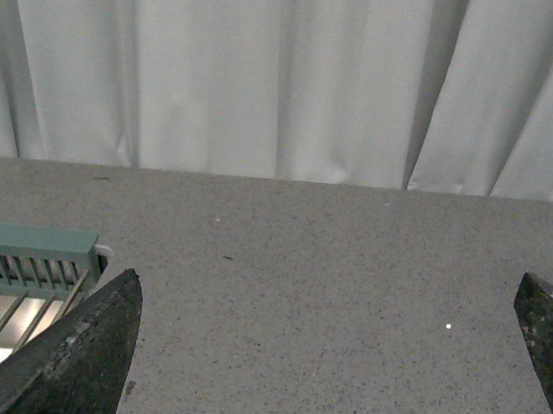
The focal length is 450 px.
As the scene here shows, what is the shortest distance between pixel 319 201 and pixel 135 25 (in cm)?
33.0

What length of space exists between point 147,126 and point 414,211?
393mm

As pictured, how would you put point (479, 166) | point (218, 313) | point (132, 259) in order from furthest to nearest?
point (479, 166)
point (132, 259)
point (218, 313)

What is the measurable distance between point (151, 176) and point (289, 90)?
0.766 feet

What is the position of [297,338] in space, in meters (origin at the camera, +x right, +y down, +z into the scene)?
(0.020, 0.125, 0.426)

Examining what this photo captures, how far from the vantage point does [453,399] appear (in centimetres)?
38.0

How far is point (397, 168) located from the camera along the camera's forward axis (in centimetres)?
64.0

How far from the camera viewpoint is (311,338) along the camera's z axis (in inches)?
16.81

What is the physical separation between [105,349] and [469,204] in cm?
63.4

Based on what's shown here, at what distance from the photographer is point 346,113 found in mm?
606

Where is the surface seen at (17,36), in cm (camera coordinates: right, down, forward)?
(-34.2, -22.5, 59.1)

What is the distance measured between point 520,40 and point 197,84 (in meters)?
0.410

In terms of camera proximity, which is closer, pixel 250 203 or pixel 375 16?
pixel 375 16

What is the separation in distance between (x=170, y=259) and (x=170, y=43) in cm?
27.4

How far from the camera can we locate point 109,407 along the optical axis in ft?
0.286

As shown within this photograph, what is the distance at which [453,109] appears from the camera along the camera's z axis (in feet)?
1.880

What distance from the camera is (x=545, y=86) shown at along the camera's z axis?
0.547 m

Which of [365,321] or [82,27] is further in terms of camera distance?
[82,27]

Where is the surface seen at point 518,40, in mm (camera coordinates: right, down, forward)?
(295, -203, 537)

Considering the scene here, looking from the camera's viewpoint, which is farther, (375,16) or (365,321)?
(375,16)

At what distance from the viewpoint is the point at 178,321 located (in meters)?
0.435

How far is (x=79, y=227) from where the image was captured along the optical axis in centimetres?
55.1

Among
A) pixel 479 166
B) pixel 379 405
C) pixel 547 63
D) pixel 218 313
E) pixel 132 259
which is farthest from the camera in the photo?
pixel 479 166
